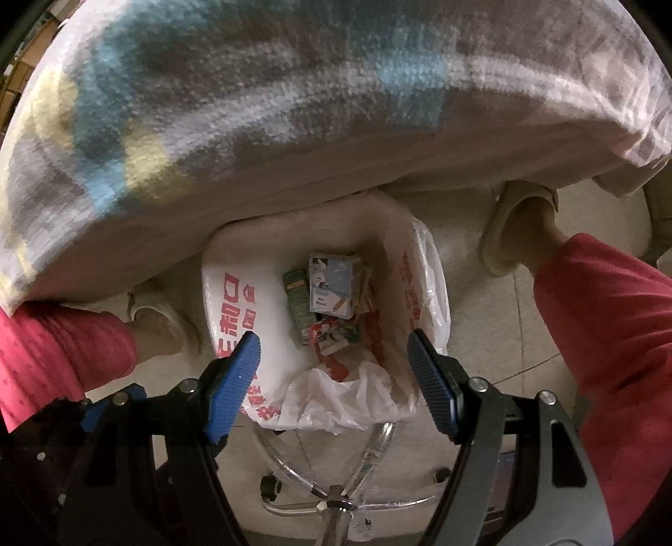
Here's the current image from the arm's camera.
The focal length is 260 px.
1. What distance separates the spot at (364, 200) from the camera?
About 22.2 centimetres
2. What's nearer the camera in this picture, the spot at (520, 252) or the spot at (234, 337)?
The spot at (234, 337)
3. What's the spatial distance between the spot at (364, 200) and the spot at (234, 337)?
About 20.2 centimetres
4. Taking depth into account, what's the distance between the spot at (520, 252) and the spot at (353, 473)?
About 44.3 centimetres
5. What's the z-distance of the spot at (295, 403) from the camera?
About 25.8 centimetres
